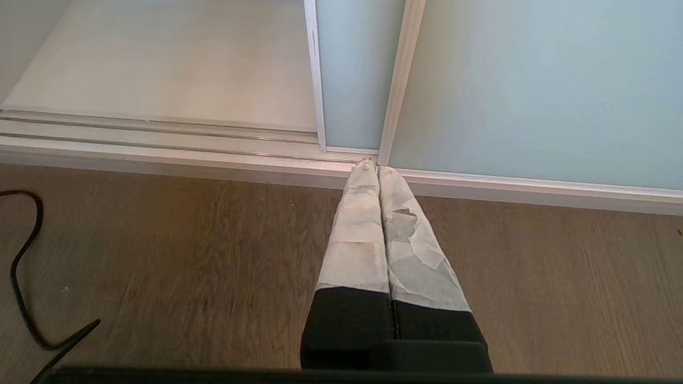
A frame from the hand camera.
From the camera, how far is the sliding wardrobe door seen at 533,90?
The depth is 49.1 cm.
Which one is more distant from the lens: the floor seen at 186,255 or the spot at 483,126?
The floor seen at 186,255 lies farther out.
How far into the scene is the spot at 605,89, counting from the camera?
Around 48.1 cm.
For this image, determine the depth of the spot at 346,54.
The depth is 50.3 cm.
